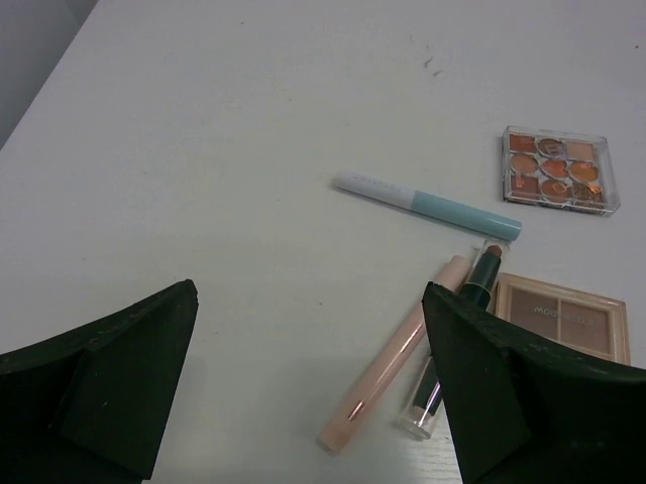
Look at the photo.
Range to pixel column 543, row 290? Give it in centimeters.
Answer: 22.9 cm
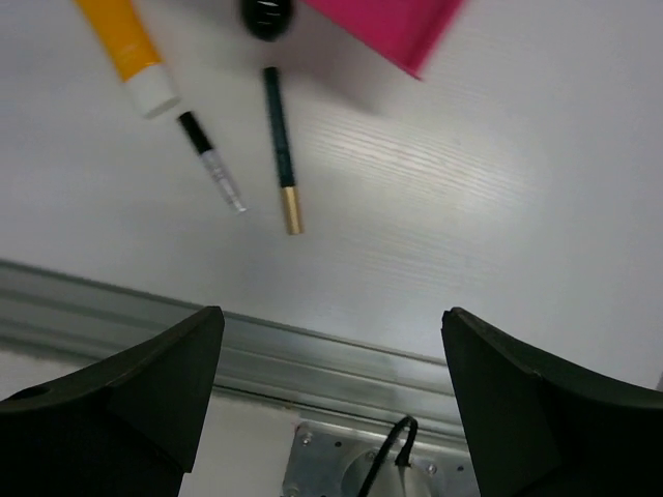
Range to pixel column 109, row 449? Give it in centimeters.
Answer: 7.5 cm
